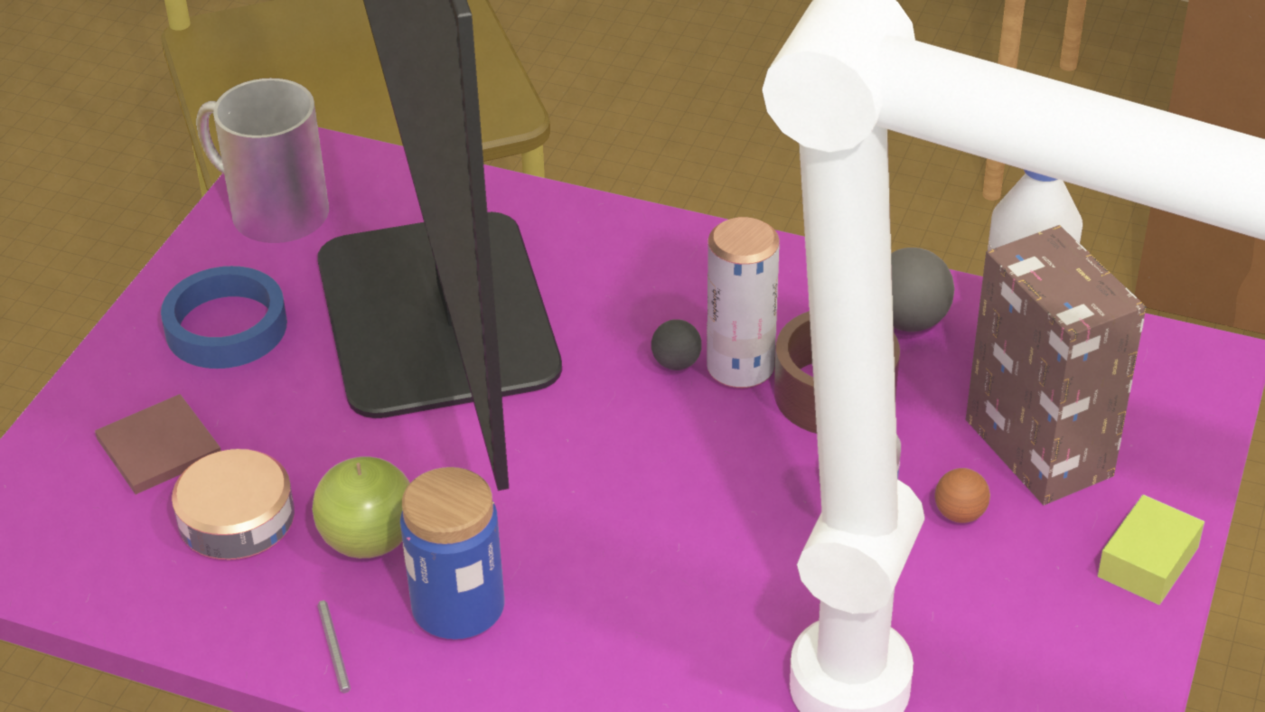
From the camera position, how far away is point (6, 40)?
3732 mm

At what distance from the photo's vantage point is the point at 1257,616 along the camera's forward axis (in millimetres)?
2743

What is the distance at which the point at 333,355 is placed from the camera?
68.05 inches

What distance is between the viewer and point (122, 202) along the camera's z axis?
3.397 meters

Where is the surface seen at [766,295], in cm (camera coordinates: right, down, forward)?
(10.1, -4.5, 163.2)

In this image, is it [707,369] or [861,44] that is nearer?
[861,44]

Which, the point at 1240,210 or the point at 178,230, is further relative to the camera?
the point at 178,230

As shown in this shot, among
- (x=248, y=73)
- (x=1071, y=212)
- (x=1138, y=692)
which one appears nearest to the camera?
(x=1138, y=692)

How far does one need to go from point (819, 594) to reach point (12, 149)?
2.455 m

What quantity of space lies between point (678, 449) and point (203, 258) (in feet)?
1.494

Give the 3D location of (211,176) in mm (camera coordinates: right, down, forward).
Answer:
(-520, -222, 2692)

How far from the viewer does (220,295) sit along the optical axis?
5.841ft

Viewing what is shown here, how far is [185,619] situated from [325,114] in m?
1.351

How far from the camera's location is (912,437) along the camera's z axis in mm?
1650

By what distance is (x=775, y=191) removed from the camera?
339.2 centimetres

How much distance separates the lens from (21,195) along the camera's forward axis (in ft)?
11.203

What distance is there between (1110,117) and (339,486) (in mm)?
663
